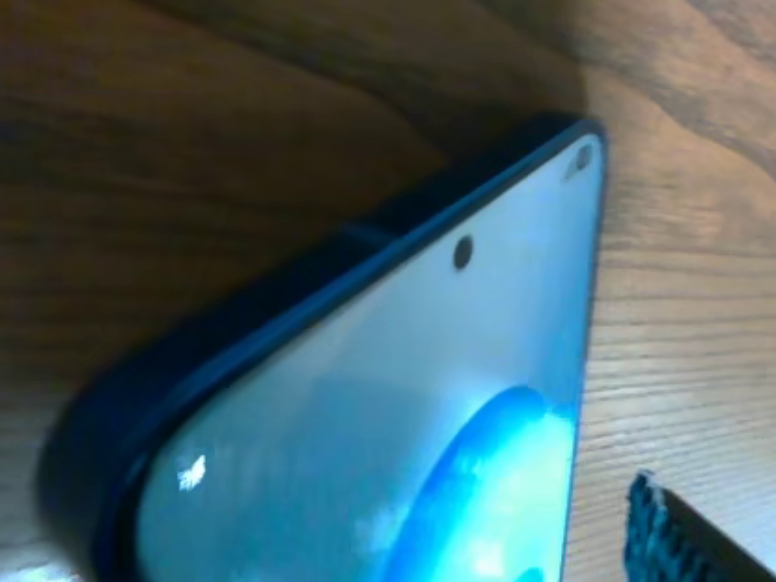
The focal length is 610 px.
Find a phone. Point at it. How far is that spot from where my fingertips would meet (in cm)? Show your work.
Where the fingertips would meet: at (467, 521), depth ~ 9.5 cm
Phone: at (304, 472), depth ~ 7.1 cm
Ahead = object depth - fingertip depth = 7.1 - 9.5 = -2.4 cm
Right of the fingertips ~ -1.9 cm
Down from the fingertips ~ -1.4 cm
Total distance = sqrt(ahead**2 + right**2 + down**2) = sqrt((-2.4)**2 + (-1.9)**2 + (-1.4)**2) = 3.4 cm
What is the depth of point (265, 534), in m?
0.074
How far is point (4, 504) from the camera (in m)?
0.070
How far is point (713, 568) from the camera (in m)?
0.069
